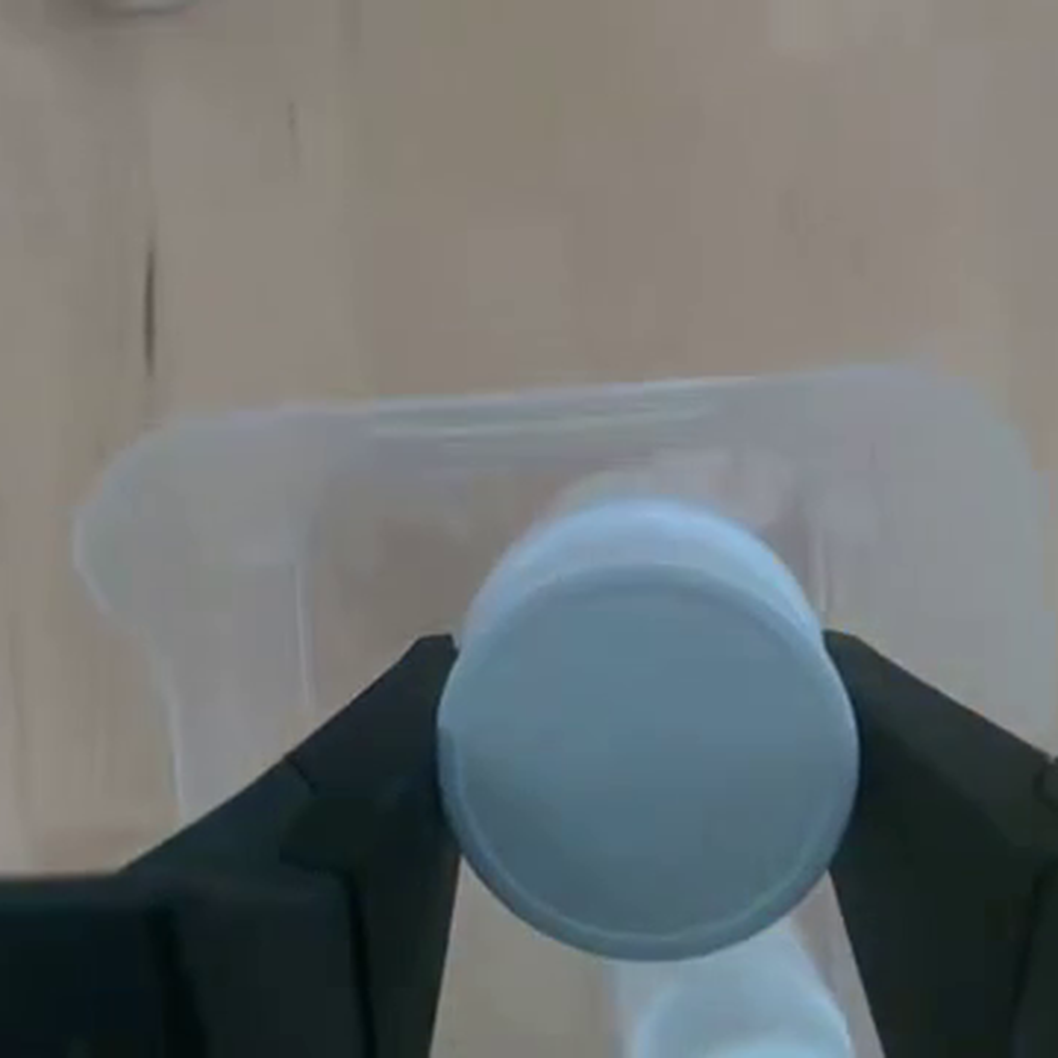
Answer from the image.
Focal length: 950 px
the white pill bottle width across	3.5 centimeters
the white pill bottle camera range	8.0 centimeters
